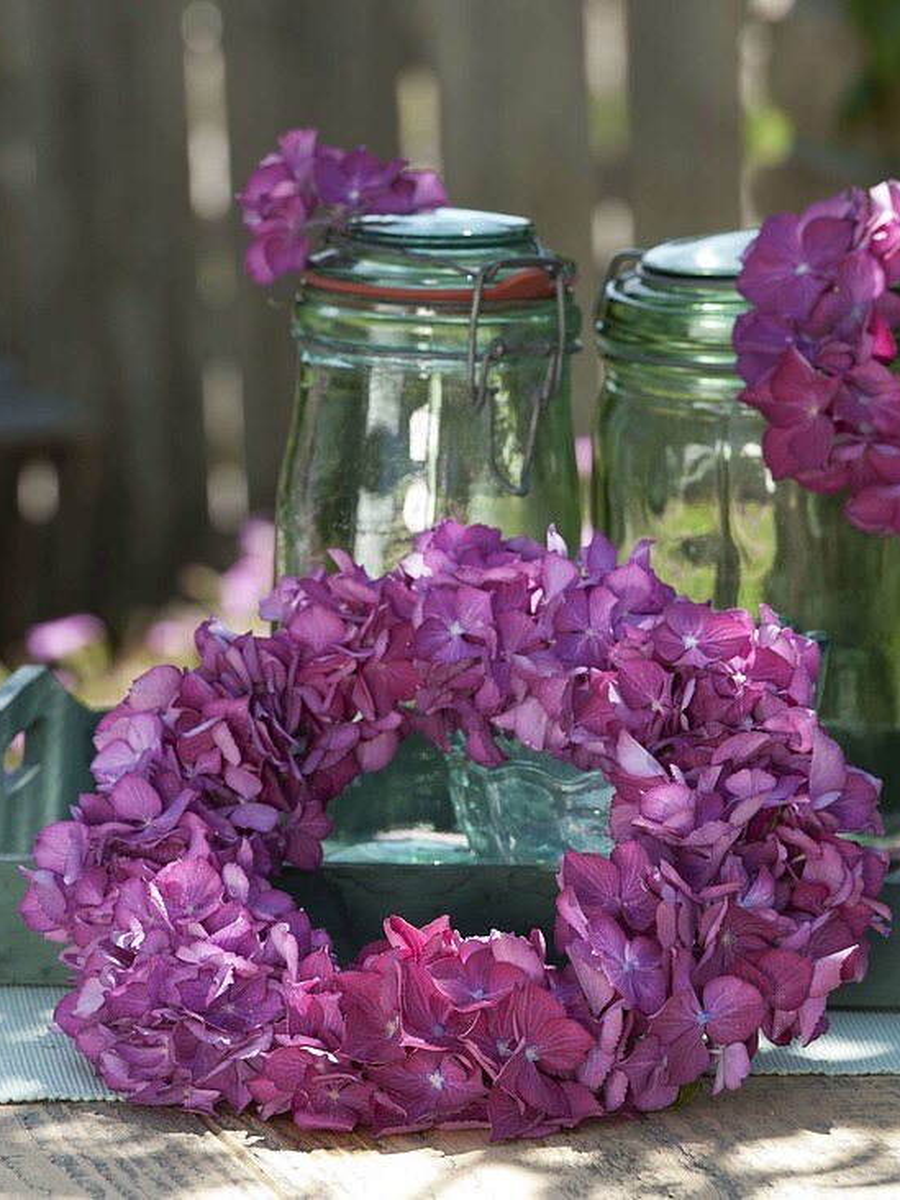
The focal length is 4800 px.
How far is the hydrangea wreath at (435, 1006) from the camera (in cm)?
168.5
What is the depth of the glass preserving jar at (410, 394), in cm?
183.5
